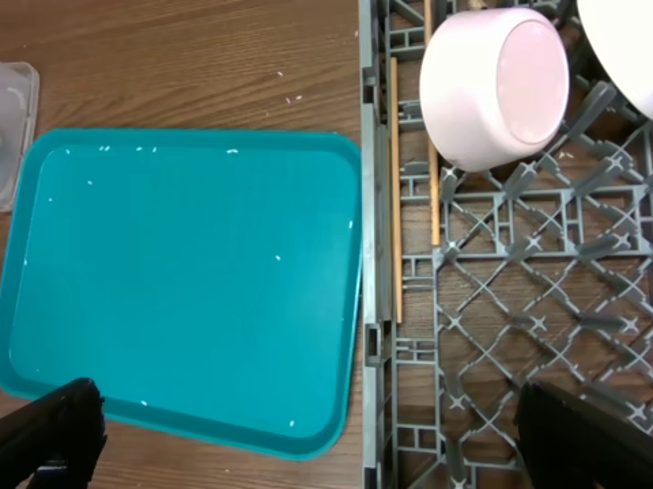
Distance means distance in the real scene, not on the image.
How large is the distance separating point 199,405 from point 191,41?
396mm

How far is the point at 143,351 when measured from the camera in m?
0.450

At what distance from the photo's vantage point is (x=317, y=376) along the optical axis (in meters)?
0.406

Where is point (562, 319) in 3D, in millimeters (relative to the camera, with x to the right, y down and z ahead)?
(190, 61, 362)

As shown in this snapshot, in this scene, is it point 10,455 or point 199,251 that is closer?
point 10,455

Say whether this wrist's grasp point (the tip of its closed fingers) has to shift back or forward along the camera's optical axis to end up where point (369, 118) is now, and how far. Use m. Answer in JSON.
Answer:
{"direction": "forward", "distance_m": 0.229}

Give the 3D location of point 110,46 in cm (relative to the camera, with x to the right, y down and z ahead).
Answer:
(-26.1, -23.9, 51.9)

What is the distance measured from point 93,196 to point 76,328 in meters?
0.148

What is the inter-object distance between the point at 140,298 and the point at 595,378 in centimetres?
42.3

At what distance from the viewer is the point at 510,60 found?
287 millimetres

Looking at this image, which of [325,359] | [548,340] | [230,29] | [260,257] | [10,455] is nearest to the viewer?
[10,455]

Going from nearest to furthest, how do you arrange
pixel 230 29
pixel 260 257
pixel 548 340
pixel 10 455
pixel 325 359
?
pixel 10 455
pixel 548 340
pixel 325 359
pixel 260 257
pixel 230 29

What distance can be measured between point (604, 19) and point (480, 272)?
0.650 feet

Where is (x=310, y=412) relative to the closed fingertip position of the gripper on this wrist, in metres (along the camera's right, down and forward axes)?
(-0.011, 0.119, 0.308)

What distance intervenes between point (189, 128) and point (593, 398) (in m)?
0.454

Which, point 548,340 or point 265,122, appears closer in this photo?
point 548,340

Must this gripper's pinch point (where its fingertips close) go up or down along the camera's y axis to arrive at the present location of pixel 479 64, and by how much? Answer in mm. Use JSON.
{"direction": "up", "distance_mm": 149}

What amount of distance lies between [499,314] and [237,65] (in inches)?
14.36

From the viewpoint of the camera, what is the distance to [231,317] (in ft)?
1.421

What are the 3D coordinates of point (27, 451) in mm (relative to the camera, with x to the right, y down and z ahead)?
(-48, 33, 69)

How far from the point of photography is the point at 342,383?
1.307ft

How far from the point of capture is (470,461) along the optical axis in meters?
0.359

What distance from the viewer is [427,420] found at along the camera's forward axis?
37.4 cm

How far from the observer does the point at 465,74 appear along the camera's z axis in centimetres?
28.7

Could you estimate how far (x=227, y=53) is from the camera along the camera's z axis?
48.0 cm

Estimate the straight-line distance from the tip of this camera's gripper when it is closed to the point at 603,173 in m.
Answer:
0.303

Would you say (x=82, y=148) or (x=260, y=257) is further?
(x=82, y=148)
